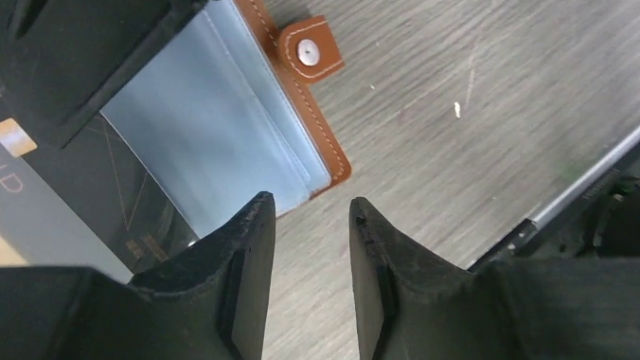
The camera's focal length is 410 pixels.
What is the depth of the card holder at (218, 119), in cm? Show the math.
Actual size ≈ 8.4 cm
Edge pixels: (158, 181), (334, 44)
Apparent size = sqrt((334 - 158)^2 + (181 - 44)^2) = 223 px
Distance = focal length * actual size / apparent size = 410 * 8.4 / 223 = 15.4 cm
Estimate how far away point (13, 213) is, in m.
0.133
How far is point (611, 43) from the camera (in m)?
0.251
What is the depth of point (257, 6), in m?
0.148
